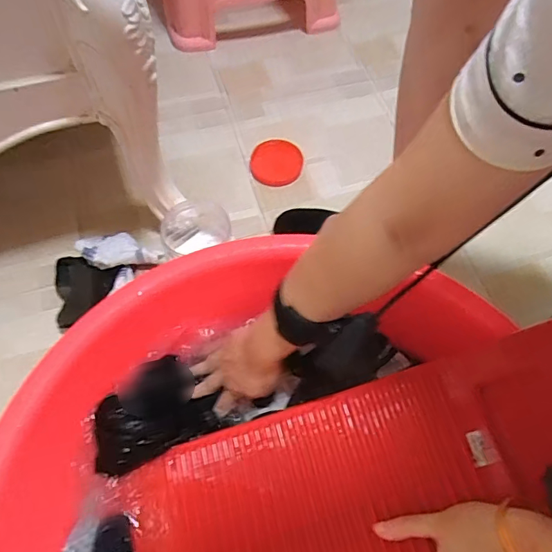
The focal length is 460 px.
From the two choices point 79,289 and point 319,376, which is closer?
point 319,376

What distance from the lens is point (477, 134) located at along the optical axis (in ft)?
0.850

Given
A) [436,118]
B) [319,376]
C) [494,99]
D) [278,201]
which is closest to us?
[494,99]

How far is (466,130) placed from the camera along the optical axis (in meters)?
0.264

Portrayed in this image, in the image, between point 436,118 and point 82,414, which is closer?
point 436,118

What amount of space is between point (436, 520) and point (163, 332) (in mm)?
350

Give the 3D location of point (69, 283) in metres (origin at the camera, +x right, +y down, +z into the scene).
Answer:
(-0.314, 0.010, 0.706)

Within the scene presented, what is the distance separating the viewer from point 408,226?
33.8 centimetres

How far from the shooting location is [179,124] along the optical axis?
88.0 centimetres

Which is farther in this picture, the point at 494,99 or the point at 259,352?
the point at 259,352

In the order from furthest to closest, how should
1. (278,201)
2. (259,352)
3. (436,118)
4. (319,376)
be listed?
1. (278,201)
2. (319,376)
3. (259,352)
4. (436,118)

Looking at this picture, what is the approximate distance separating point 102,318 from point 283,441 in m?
0.242

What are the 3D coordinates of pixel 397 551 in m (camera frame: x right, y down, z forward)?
(0.117, 0.264, 0.446)

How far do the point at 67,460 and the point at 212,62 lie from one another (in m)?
0.831

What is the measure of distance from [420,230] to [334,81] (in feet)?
2.375

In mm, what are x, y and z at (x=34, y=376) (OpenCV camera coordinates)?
(-236, 97, 455)

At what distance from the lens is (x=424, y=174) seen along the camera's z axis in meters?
0.323

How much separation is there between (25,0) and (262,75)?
0.597 m

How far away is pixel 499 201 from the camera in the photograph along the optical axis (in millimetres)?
313

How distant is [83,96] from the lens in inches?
20.18

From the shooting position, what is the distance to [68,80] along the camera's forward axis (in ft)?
1.629

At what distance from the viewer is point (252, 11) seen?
1.042 m

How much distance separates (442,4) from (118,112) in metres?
0.361
